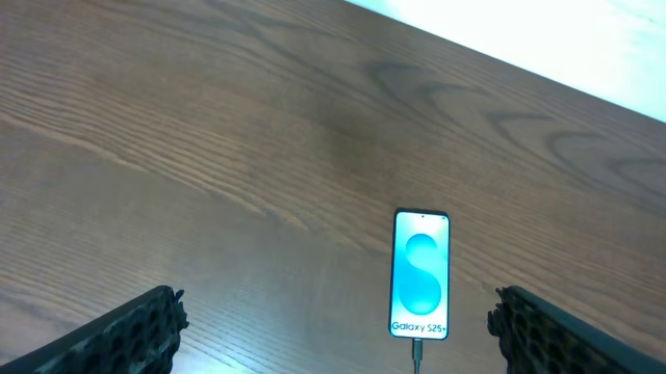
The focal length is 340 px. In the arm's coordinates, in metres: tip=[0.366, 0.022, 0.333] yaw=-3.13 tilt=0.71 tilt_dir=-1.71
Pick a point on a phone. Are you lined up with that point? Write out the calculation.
Phone: pixel (421, 226)
Where the gripper would land if lowered vertically: (298, 280)
Gap right in the image ≈ 0.159 m
Gap up in the image ≈ 0.070 m
Image right, in the arm's axes = (cos(yaw), sin(yaw)) = (cos(-3.13), sin(-3.13)) = (-1.000, -0.012)
Image up, in the arm's axes = (-sin(yaw), cos(yaw)) = (0.012, -1.000)
Move = gap right × image right + gap up × image up = 0.159 × (-1.000, -0.012) + 0.070 × (0.012, -1.000) = (-0.158, -0.072) m
Goal = tip + move = (0.366, 0.022) + (-0.158, -0.072) = (0.208, -0.050) m
Length of the move = √((-0.158)² + (-0.072)²) = 0.174 m
Lined up (within 0.02 m)? 0.174 ≥ 0.02, so no
